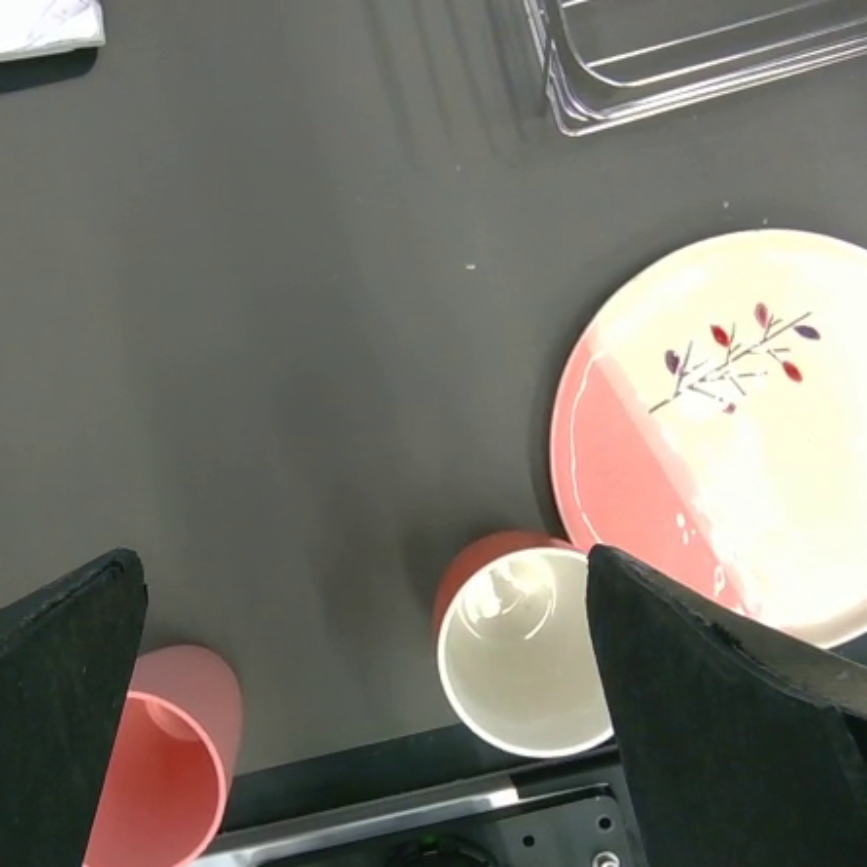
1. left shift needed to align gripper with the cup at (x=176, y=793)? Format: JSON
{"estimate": true}
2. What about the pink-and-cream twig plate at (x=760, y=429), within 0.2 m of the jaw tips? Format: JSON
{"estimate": false}
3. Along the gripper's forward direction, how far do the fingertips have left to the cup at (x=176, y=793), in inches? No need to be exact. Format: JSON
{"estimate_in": 1}
